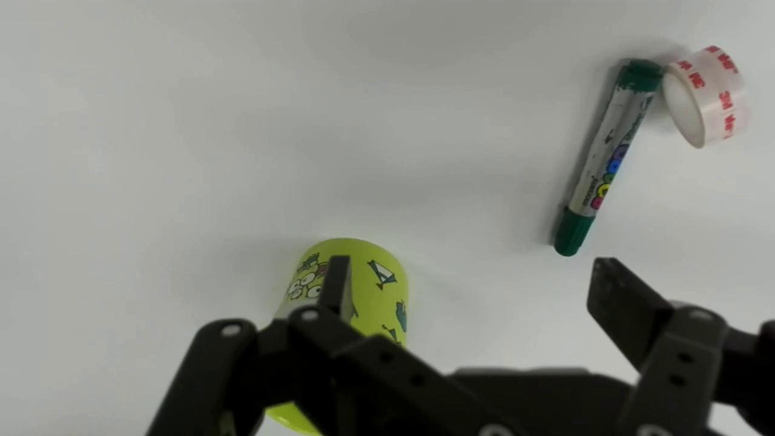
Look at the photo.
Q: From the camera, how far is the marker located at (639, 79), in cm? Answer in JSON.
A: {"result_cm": 21.6}
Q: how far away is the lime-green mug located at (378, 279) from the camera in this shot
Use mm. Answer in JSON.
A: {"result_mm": 279}
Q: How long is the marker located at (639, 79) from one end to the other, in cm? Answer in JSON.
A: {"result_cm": 12.1}
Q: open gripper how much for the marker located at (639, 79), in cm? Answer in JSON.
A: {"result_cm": 1.7}
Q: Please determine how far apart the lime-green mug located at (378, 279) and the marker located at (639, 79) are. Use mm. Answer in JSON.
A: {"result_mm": 178}
